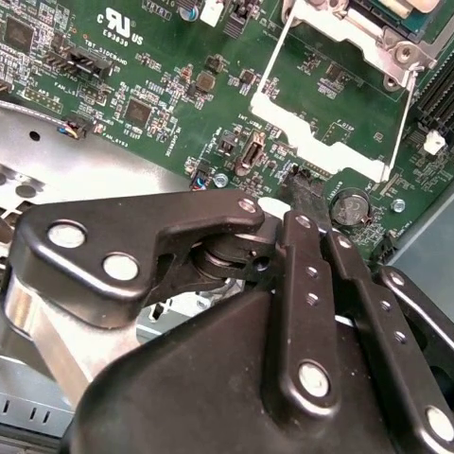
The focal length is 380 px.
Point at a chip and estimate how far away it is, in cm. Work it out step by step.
Position in the image: (19, 33)
Edges: (12, 47), (24, 23)
Size in the image = √((24 − 12)² + (47 − 23)²) = 27 px
Physical size ≈ 1.2 cm
Depth = focal length × physical size / size in the image = 380 × 1.2 / 27 = 16.9 cm
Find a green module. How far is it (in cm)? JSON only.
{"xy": [157, 78], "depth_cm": 17.6}
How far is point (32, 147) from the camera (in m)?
0.209
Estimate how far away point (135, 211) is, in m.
0.087
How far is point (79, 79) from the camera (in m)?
0.176
